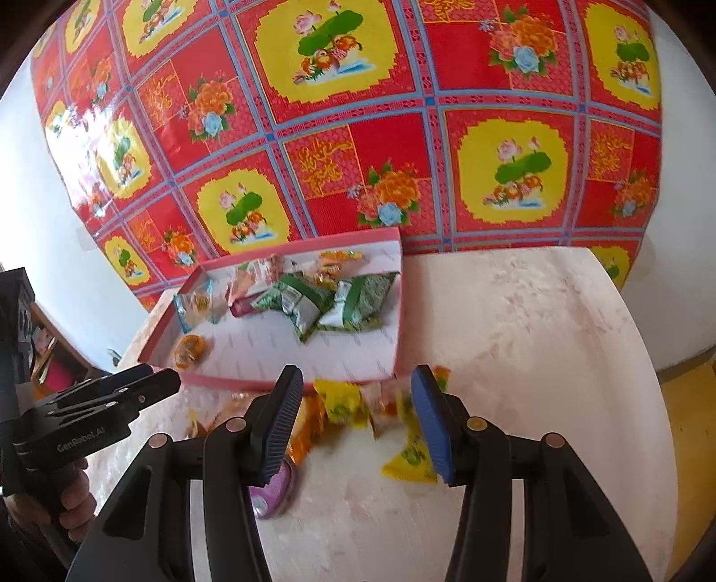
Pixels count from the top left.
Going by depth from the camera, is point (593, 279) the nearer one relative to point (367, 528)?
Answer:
No.
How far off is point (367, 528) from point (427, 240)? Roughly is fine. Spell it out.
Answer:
Two hundred sixty-three millimetres.
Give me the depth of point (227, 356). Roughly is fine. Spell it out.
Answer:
Two hundred forty-five millimetres.
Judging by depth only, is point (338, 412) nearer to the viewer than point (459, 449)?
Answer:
No.
